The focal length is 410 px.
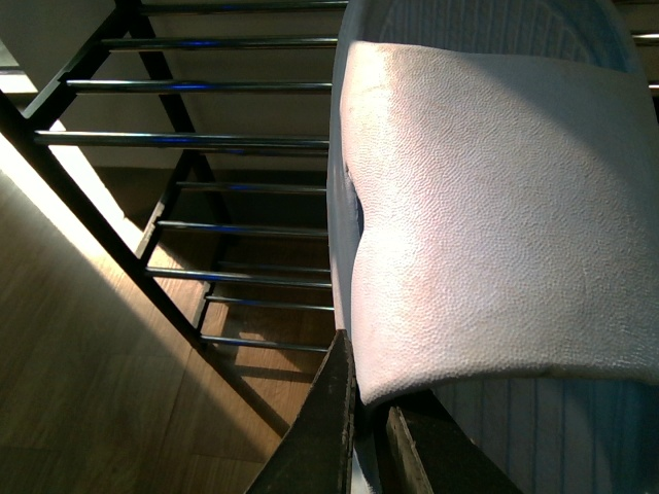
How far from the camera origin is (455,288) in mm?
69

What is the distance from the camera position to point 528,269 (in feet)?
0.224

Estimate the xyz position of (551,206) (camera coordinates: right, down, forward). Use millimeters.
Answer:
(40, -8, 74)

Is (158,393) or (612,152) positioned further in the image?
(158,393)

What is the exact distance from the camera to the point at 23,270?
764mm

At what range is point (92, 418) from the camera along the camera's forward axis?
600 mm

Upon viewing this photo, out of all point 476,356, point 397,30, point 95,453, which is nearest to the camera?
point 476,356

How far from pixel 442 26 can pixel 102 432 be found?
674mm

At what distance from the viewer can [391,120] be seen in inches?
3.48

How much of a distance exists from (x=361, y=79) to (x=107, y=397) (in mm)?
676

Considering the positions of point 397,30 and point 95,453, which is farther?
point 95,453

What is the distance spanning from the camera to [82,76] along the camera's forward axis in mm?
368

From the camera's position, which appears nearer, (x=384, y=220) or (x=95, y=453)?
(x=384, y=220)

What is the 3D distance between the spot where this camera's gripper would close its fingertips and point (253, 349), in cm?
54.9

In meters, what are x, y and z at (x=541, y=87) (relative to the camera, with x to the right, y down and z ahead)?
(0.047, -0.037, 0.091)

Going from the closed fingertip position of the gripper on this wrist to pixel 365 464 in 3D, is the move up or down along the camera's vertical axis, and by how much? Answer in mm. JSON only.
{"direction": "down", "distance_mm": 20}

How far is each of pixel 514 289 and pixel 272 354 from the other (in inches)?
23.11

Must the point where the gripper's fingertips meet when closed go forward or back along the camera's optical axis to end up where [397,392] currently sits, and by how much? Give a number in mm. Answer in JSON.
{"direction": "back", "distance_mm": 31}

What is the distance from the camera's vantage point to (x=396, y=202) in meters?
0.080

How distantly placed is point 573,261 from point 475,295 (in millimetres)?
18

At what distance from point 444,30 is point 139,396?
652 mm

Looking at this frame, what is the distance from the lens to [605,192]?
7.6 centimetres

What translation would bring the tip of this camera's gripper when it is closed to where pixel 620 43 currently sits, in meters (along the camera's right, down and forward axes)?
(0.079, -0.085, 0.021)

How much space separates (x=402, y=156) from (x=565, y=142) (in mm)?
33

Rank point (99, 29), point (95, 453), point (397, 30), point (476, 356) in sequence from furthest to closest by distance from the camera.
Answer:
point (95, 453) → point (99, 29) → point (397, 30) → point (476, 356)

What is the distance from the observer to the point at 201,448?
0.570 meters

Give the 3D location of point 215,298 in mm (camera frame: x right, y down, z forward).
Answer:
(-169, 70, 609)
